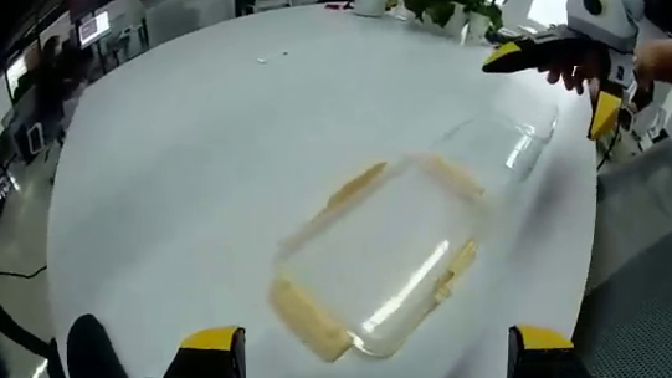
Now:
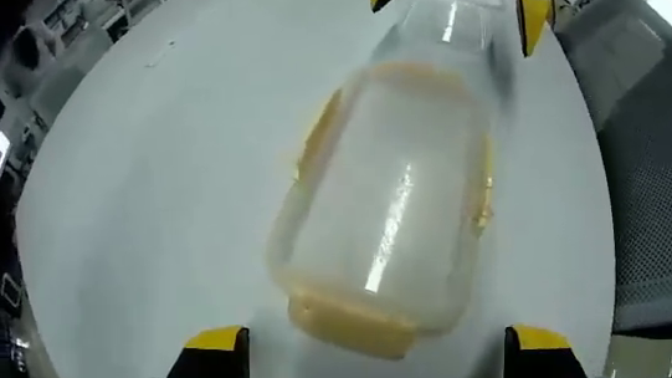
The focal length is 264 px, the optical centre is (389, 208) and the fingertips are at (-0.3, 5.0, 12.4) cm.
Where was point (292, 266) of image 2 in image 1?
[288, 263]
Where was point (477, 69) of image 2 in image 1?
[505, 192]
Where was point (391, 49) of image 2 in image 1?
[445, 147]
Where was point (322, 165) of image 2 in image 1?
[344, 211]
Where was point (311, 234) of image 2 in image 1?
[312, 249]
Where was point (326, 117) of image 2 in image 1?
[366, 176]
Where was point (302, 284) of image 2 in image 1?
[291, 275]
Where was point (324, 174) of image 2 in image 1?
[343, 217]
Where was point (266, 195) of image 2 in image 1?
[297, 208]
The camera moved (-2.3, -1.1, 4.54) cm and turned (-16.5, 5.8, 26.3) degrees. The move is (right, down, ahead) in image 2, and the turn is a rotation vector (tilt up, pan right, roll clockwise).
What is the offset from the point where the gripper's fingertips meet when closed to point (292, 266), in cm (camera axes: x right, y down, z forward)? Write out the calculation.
Match in image 1: (288, 263)
Lens distortion: too large to triangulate
Depth by eye ≈ 13.5 cm
Right of the camera ≈ -5.3 cm
Down from the camera ≈ 3.2 cm
From the fingertips = (right, down, depth) - fingertips = (-5.3, 3.2, 13.5) - (-0.3, 5.0, 12.4) = (-5.0, -1.8, 1.1) cm
Would closing now pinch that exact spot? no
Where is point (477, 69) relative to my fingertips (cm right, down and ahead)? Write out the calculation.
Match in image 1: (505, 192)
Lens distortion: too large to triangulate
Depth by eye ≈ 21.1 cm
Right of the camera ≈ 8.2 cm
Down from the camera ≈ -13.0 cm
From the fingertips = (right, down, depth) - fingertips = (8.2, -13.0, 21.1) - (-0.3, 5.0, 12.4) = (8.5, -18.0, 8.7) cm
Would closing now pinch that exact spot? no
